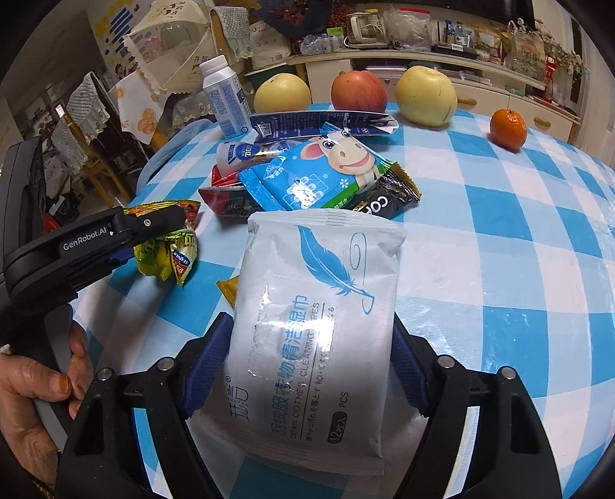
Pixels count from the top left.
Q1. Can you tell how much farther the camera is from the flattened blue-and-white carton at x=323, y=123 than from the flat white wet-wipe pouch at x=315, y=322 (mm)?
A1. The depth of the flattened blue-and-white carton at x=323, y=123 exceeds that of the flat white wet-wipe pouch at x=315, y=322 by 100 millimeters.

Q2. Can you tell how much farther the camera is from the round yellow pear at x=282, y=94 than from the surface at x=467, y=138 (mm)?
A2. The depth of the round yellow pear at x=282, y=94 exceeds that of the surface at x=467, y=138 by 45 millimeters.

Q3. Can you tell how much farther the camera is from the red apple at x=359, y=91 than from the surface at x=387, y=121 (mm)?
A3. The depth of the red apple at x=359, y=91 exceeds that of the surface at x=387, y=121 by 30 millimeters.

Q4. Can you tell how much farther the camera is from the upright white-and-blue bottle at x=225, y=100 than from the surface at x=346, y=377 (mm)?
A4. The depth of the upright white-and-blue bottle at x=225, y=100 exceeds that of the surface at x=346, y=377 by 186 millimeters.

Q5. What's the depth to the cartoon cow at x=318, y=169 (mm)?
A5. From the viewpoint of this photo, the cartoon cow at x=318, y=169 is 158 millimeters away.

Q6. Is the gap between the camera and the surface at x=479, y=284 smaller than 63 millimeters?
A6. no

